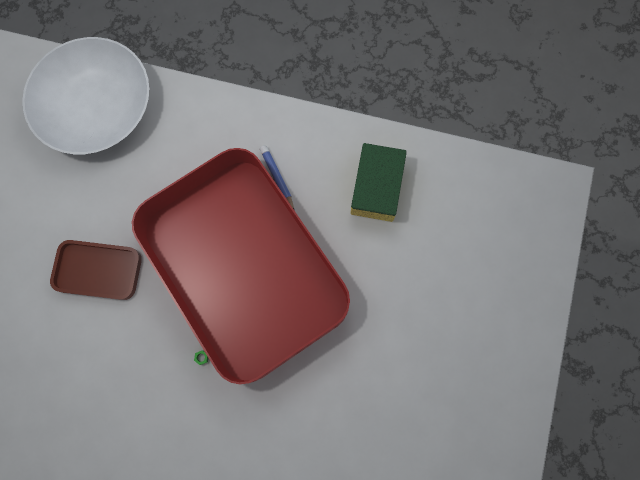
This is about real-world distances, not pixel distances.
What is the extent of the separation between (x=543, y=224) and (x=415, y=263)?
0.588 ft

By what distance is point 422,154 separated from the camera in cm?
74.1

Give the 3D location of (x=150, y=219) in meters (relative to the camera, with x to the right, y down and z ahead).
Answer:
(-0.230, -0.028, 0.729)

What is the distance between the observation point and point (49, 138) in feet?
2.405

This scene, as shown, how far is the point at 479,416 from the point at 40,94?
731 mm

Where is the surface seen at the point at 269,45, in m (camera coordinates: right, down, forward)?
(-0.164, -0.631, 1.743)

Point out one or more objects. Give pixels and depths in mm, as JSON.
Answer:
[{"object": "bowl", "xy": [85, 95], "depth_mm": 770}, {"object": "marker", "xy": [276, 174], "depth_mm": 729}]

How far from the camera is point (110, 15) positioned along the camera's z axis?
1.783 metres

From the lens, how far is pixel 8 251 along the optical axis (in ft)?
2.386

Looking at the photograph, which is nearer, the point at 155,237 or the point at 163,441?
the point at 163,441

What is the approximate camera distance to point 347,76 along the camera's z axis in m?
1.712

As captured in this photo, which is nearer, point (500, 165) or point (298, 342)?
point (298, 342)

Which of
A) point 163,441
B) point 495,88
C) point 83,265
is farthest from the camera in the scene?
point 495,88

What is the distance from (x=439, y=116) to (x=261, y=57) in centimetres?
60.0

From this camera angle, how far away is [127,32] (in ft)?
5.799

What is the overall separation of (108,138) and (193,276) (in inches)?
9.10

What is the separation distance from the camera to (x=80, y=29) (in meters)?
1.774

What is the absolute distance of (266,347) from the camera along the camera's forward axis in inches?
27.08
